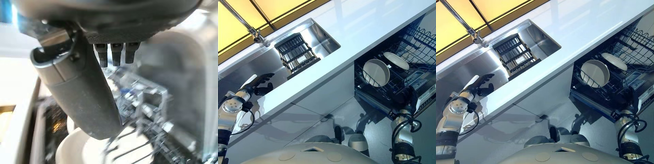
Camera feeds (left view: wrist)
Guess how far the spot at (x=184, y=64) is from the lens.
Options: 8.0 cm | 11.5 cm | 23.8 cm | 16.5 cm
16.5 cm
how far is it the spot at (x=184, y=64) to the spot at (x=66, y=111)
Options: 28.7 cm | 18.5 cm
18.5 cm
What's the distance between the spot at (x=116, y=129) and the spot at (x=92, y=123)?
Options: 2.7 cm | 4.6 cm
2.7 cm
